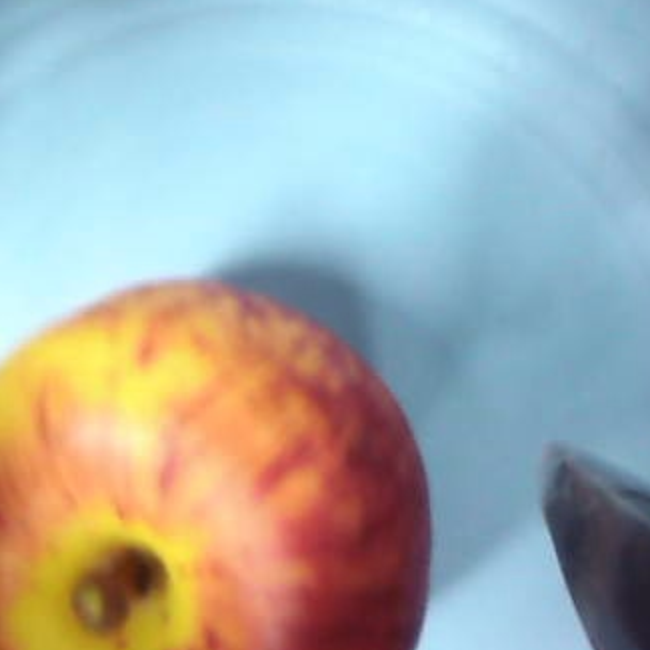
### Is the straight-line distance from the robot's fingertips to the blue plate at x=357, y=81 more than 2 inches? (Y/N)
Y

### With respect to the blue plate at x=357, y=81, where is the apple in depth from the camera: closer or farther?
Closer

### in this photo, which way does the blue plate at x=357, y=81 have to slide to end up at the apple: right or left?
Left

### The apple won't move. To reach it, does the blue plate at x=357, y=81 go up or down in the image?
Down

